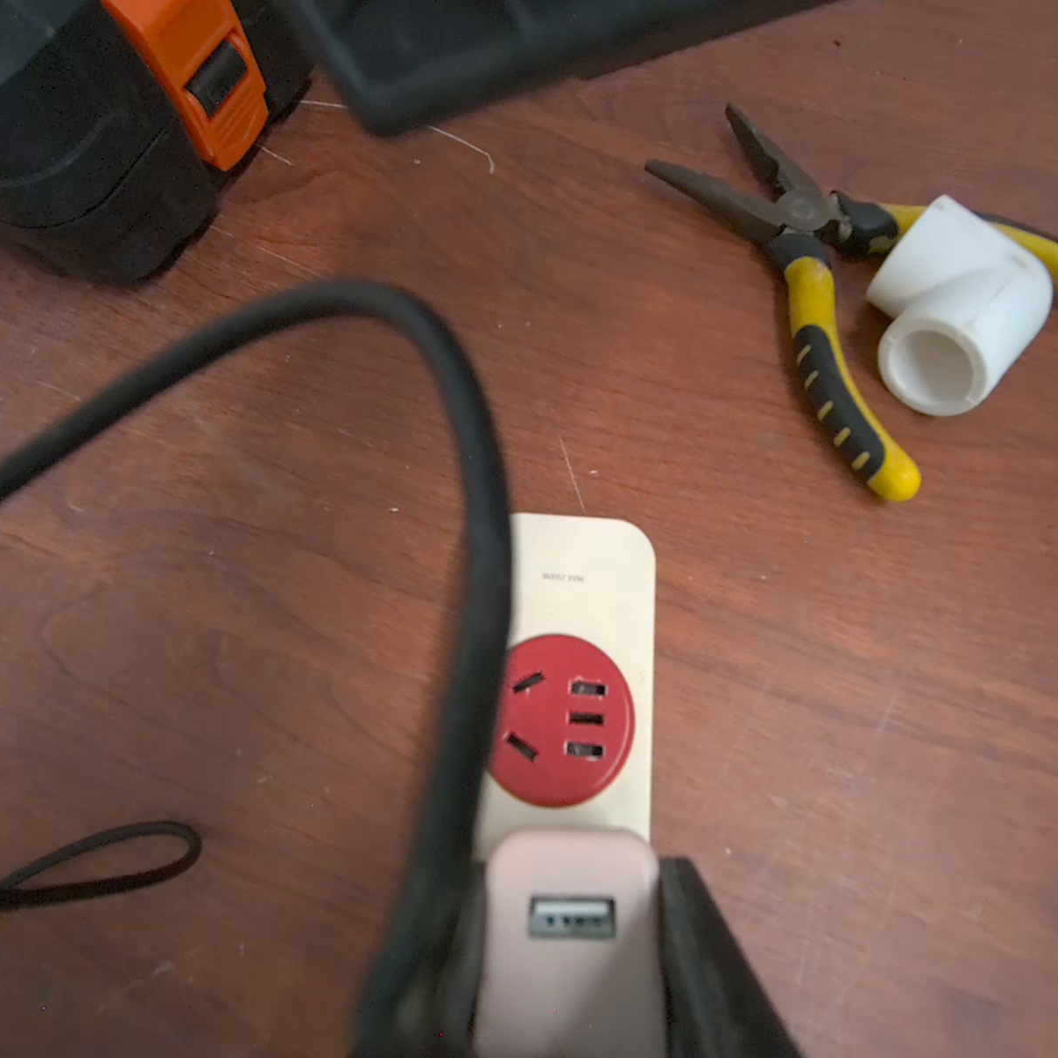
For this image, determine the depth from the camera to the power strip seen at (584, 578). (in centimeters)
15.6
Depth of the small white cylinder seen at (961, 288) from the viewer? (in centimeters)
15.9
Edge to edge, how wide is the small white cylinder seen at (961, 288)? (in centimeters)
4.3
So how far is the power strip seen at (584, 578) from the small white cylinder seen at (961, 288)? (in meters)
0.124
